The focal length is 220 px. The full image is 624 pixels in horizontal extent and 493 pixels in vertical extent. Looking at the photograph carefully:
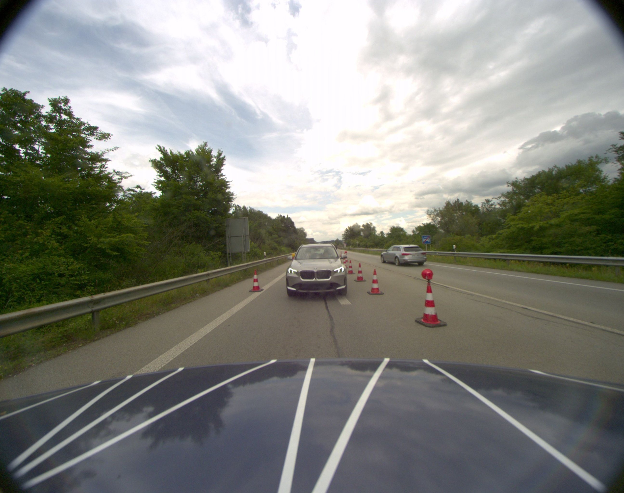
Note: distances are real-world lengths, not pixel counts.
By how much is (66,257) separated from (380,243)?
67.5 metres

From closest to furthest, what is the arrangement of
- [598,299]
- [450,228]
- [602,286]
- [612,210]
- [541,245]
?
1. [598,299]
2. [602,286]
3. [541,245]
4. [612,210]
5. [450,228]

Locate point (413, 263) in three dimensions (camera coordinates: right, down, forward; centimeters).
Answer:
(605, 86, 1326)

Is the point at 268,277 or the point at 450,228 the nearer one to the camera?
the point at 268,277

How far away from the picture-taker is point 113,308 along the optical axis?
4.51 meters

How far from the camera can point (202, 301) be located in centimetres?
719

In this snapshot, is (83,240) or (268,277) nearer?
(83,240)

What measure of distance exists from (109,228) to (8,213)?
2317 mm

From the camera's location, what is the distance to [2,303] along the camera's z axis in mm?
4202

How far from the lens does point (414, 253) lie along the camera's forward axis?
13.3 metres

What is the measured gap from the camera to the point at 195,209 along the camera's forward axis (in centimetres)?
1393

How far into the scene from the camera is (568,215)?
41.4ft

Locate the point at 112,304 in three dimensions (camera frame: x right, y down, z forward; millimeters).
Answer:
(-4080, 1134, 4452)

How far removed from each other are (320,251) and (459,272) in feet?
27.4

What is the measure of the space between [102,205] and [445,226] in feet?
164

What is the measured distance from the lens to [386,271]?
13.2 meters

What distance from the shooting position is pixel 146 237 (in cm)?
879

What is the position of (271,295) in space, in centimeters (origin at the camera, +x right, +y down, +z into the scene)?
(-145, 161, 757)

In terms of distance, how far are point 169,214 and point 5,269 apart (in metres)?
9.65

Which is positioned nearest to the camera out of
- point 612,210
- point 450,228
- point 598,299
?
point 598,299

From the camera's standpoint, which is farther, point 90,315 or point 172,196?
point 172,196

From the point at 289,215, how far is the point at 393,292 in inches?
1809

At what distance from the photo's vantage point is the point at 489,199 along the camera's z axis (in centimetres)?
6166
